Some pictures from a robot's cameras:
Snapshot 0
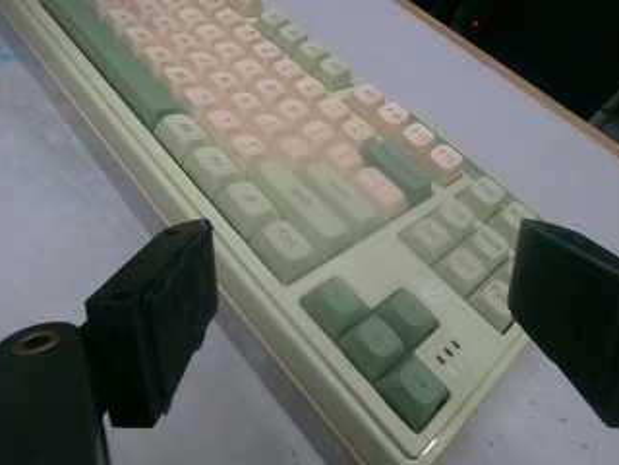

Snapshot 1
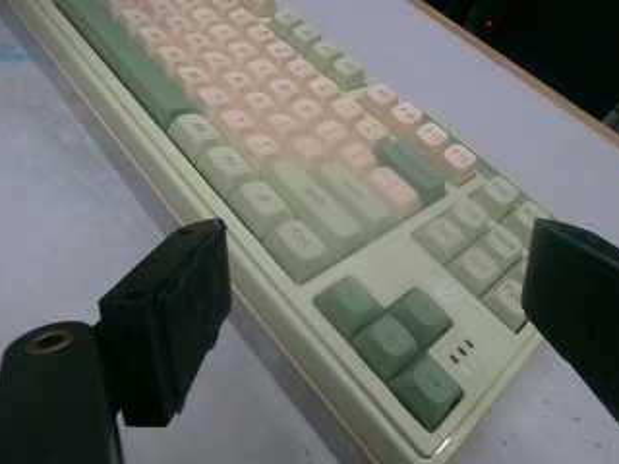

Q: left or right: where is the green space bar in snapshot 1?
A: Left.
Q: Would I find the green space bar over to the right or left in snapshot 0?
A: Left.
